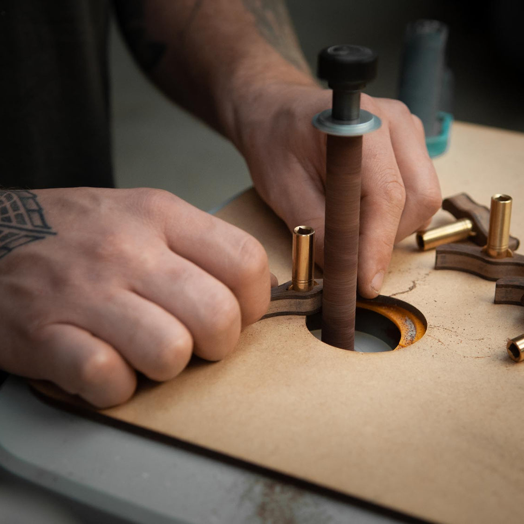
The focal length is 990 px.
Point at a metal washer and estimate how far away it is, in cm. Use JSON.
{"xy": [344, 127], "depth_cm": 40.3}
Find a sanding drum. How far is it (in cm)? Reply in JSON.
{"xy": [344, 185], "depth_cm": 42.3}
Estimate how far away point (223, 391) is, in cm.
41.5
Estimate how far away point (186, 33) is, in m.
0.669
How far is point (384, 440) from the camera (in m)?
0.392
